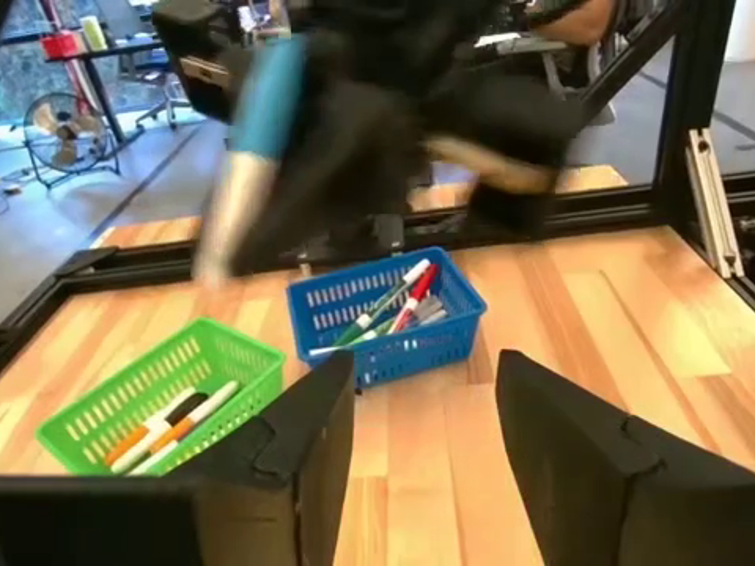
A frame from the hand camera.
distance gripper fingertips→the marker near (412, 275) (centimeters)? About 36.6 centimetres.
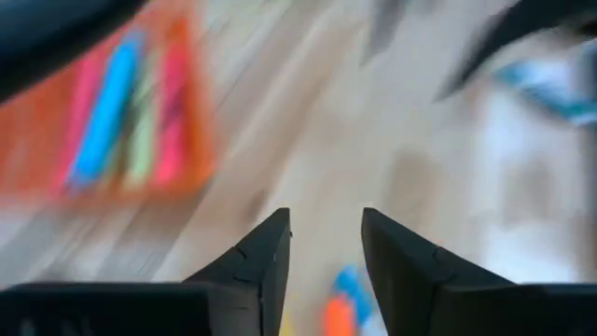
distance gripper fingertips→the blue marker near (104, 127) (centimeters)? About 16.5 centimetres.
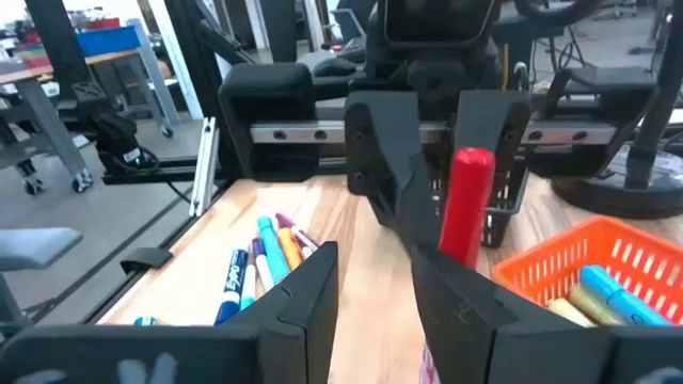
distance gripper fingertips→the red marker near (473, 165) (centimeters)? About 4.0 centimetres.
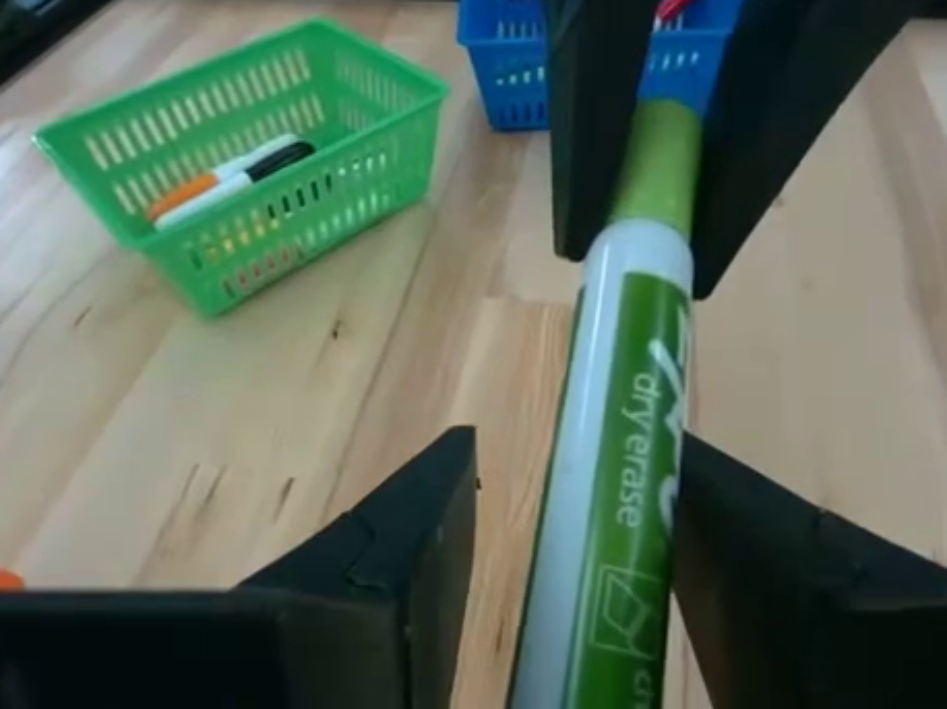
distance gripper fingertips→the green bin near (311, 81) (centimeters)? About 31.7 centimetres.
